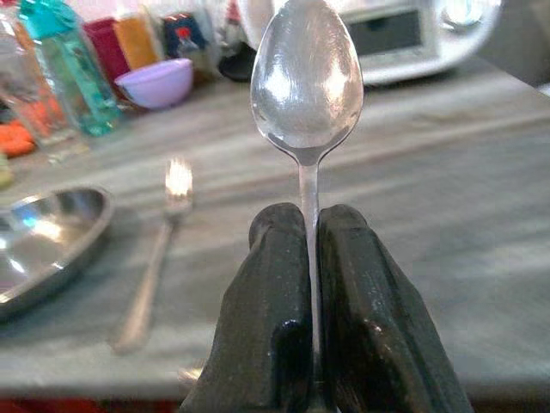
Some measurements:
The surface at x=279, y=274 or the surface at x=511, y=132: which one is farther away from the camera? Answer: the surface at x=511, y=132
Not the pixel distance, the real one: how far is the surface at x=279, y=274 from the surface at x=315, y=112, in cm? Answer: approx. 6.6 centimetres
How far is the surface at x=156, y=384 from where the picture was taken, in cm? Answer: approx. 17.0 centimetres
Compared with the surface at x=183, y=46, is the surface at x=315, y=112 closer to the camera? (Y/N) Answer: Y
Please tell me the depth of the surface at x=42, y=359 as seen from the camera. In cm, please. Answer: approx. 19.9 centimetres
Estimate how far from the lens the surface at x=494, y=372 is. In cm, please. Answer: approx. 13.8 centimetres
